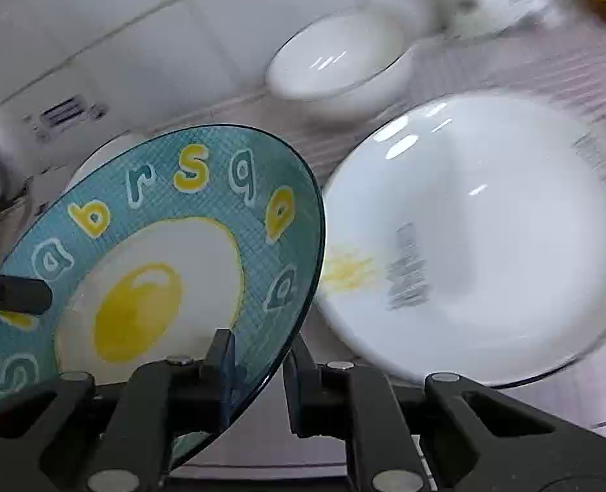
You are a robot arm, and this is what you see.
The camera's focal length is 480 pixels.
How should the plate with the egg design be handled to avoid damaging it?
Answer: Grip the rim firmly but gently.
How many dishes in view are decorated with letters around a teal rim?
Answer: One dish
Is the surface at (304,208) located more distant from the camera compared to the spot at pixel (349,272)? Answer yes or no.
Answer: no
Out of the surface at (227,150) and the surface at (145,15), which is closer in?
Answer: The surface at (227,150) is closer to the camera.
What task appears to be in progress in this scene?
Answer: The gripper appears to be handling a patterned plate among other dishes.
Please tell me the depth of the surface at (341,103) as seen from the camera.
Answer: Estimated at 13.7 inches.
